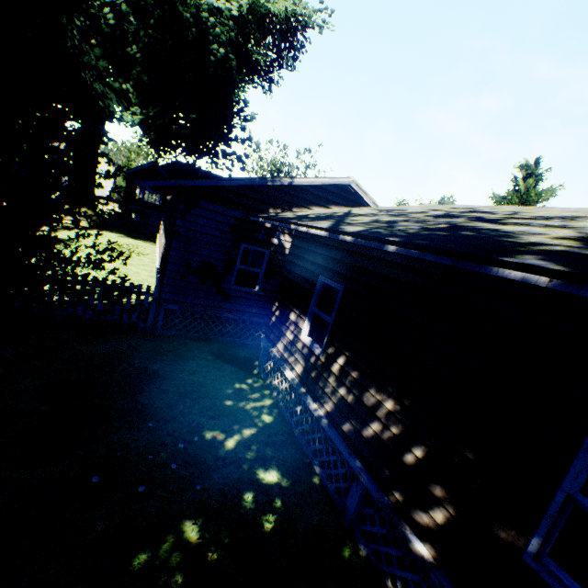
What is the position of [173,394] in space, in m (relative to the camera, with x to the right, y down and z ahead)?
(-2.80, 2.33, 6.81)

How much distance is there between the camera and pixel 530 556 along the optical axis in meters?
2.71

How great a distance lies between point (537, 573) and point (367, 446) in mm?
2257

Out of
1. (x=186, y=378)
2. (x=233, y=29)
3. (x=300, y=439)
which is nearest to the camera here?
(x=300, y=439)

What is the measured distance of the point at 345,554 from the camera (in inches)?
172

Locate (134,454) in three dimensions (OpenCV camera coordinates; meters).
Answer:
(-2.70, 2.71, 4.97)

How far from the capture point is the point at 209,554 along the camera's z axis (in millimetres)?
3768

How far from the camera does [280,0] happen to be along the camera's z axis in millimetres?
18453

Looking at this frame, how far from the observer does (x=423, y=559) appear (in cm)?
348

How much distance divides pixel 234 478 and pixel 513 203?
23562 mm

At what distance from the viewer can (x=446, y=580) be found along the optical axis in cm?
328

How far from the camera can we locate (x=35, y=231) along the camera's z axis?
13.9ft

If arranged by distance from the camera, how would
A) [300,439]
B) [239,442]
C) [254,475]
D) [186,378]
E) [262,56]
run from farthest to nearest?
[262,56]
[186,378]
[300,439]
[239,442]
[254,475]

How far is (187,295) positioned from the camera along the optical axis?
959 cm

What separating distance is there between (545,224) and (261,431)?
627cm

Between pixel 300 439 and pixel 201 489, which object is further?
pixel 300 439

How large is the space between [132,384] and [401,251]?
6552 millimetres

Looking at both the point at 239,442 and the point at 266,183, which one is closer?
the point at 239,442

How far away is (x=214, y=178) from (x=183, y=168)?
4115 cm

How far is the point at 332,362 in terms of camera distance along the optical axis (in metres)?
5.87

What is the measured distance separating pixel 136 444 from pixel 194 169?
4693cm

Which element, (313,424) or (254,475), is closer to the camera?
(254,475)

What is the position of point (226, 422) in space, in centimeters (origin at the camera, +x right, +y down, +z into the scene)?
(-148, 280, 643)
